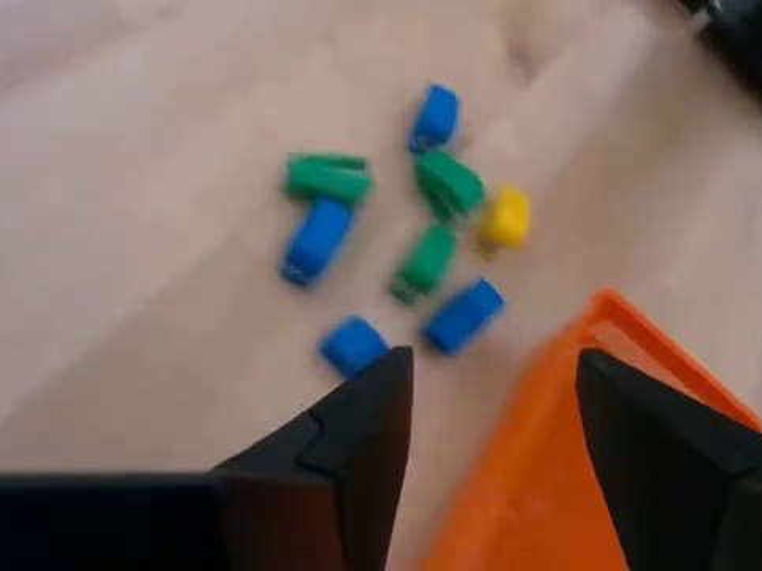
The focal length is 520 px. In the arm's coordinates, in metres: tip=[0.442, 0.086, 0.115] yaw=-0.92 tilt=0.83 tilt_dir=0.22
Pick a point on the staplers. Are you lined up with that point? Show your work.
Staplers: pixel (429, 262)
Spot straight below the gripper: (352, 430)
Gap right in the image ~ 0.024 m
Gap up in the image ~ 0.071 m
Image right, in the arm's axes = (cos(yaw), sin(yaw)) = (cos(-0.92), sin(-0.92)) = (0.606, -0.796)
Image up, in the arm's axes = (-sin(yaw), cos(yaw)) = (0.796, 0.606)
Move = gap right * image right + gap up * image up = 0.024 * (0.606, -0.796) + 0.071 * (0.796, 0.606) = (0.071, 0.024) m
Target = tip + move = (0.442, 0.086) + (0.071, 0.024) = (0.513, 0.110) m
Length of the move = sqrt(0.071**2 + 0.024**2) = 0.075 m
Lined up (within 0.02 m)? 0.075 >= 0.02, so no
